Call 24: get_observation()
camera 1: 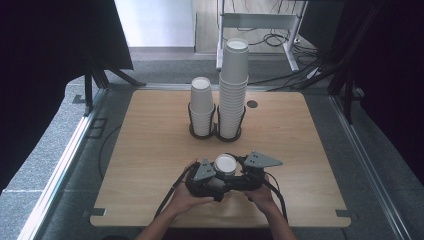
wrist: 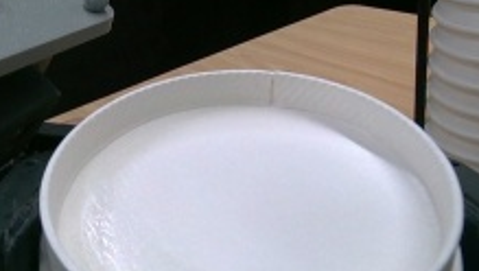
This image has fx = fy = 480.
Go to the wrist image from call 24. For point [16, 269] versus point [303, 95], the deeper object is point [303, 95].
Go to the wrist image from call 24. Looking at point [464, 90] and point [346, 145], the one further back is point [464, 90].
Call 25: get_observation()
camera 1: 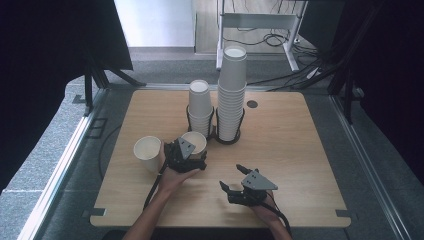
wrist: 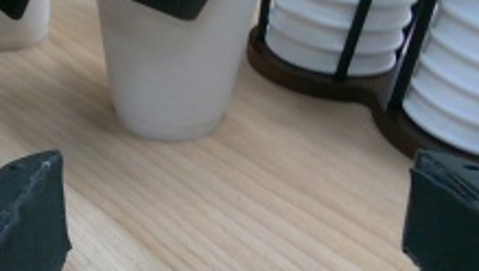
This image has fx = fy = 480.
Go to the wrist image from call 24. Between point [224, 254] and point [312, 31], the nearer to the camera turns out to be point [224, 254].
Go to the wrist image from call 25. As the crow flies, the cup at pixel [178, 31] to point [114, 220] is 8.3 centimeters.
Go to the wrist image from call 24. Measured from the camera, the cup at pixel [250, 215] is 7.5 centimeters away.
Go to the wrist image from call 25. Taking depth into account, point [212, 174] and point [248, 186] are 1.8 centimeters apart.
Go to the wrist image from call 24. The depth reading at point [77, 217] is 7.4 centimeters.
